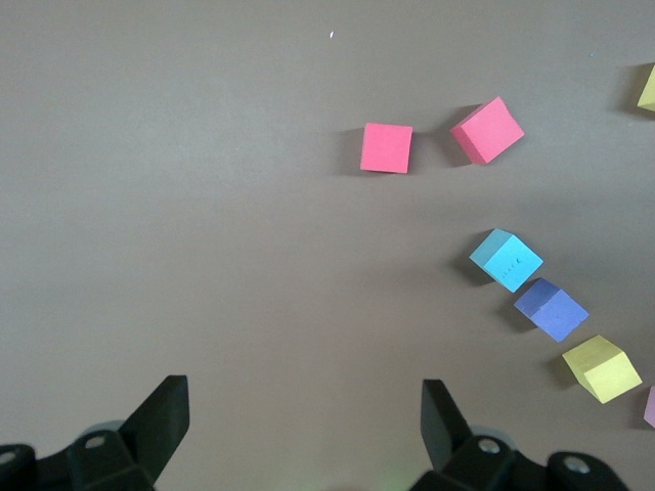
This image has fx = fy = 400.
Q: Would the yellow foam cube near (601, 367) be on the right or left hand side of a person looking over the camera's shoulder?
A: right
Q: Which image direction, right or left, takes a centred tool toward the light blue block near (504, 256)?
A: right
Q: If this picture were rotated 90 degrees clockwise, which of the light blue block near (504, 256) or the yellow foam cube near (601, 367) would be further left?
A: the yellow foam cube
